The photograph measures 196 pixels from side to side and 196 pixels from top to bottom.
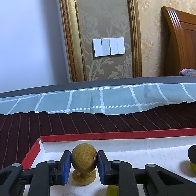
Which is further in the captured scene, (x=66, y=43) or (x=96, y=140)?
(x=66, y=43)

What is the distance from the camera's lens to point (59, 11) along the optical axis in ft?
2.202

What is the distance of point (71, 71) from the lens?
76.6cm

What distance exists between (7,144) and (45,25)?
0.662 meters

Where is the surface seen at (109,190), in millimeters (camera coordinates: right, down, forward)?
(14, 98, 150)

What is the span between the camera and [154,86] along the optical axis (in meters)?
0.474

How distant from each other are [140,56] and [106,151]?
74.5cm

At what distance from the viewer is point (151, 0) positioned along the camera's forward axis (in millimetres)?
823

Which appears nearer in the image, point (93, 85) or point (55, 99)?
point (55, 99)

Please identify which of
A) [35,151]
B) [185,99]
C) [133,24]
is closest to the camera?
[35,151]

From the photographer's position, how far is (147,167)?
0.091 m

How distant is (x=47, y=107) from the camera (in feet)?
1.369

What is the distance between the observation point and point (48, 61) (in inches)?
31.73

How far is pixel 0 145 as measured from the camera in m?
0.270

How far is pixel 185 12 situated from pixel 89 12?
2.381ft

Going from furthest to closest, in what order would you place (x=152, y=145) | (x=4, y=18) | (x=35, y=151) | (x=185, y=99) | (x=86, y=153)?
1. (x=4, y=18)
2. (x=185, y=99)
3. (x=152, y=145)
4. (x=35, y=151)
5. (x=86, y=153)

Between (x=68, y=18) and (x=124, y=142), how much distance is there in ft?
2.074

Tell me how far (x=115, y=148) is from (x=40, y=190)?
0.193 meters

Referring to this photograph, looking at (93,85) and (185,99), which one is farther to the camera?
(93,85)

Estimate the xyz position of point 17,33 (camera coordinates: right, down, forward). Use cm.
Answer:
(-40.0, -34.7, 69.7)

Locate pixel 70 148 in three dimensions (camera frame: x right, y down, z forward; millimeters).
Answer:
(-44, 81, 244)

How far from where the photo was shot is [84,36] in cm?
73.4

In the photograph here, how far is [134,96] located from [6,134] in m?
0.344
